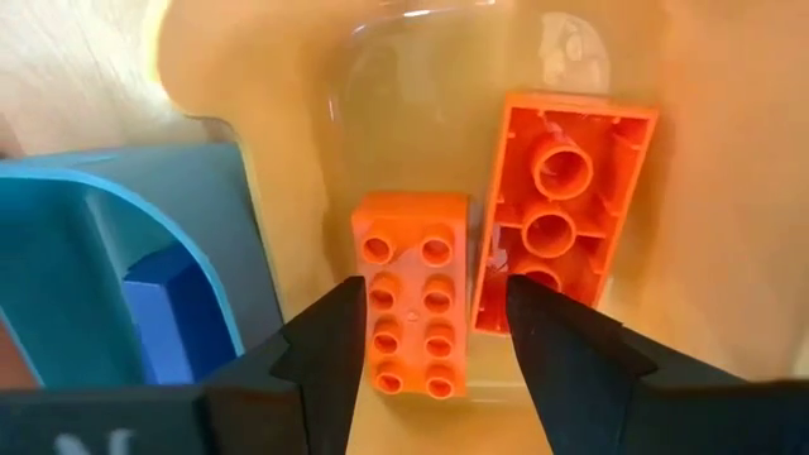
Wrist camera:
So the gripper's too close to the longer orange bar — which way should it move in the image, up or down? Down
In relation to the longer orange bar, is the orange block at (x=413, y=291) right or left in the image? Left
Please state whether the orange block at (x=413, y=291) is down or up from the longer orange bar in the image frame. Down
